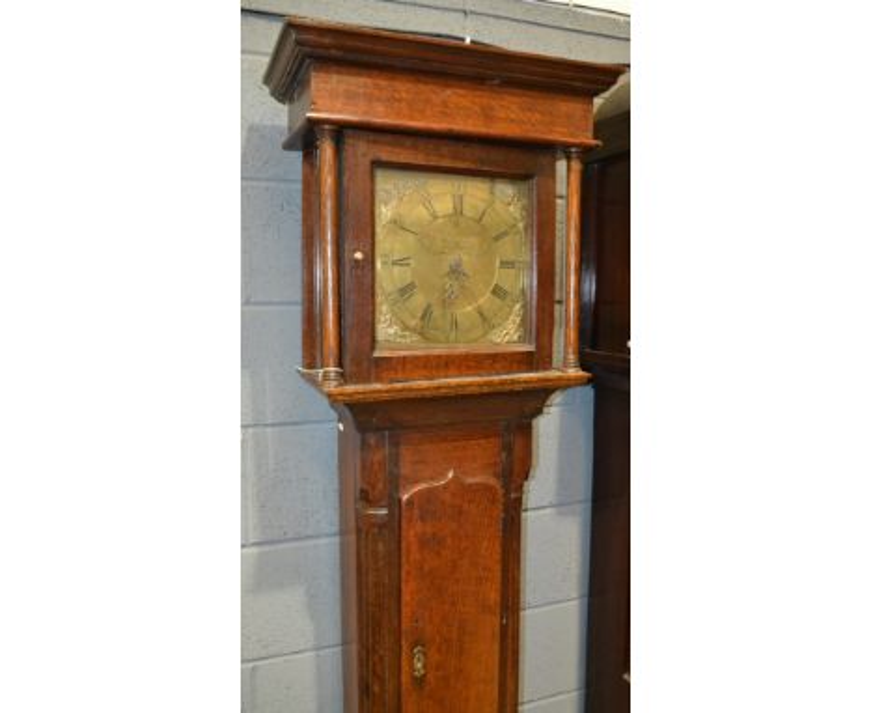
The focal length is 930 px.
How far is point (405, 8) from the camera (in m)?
1.758
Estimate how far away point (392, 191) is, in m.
1.427
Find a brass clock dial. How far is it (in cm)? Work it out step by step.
Pixel: (452, 258)
Opposite edges: (435, 172), (465, 344)
Apparent span = sqrt((465 - 435)**2 + (344 - 172)**2) = 175 px
Physical span ~ 27.5 cm
Depth = focal length * physical span / apparent span = 930 * 27.5 / 175 = 146.1 cm
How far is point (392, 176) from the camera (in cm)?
142.6
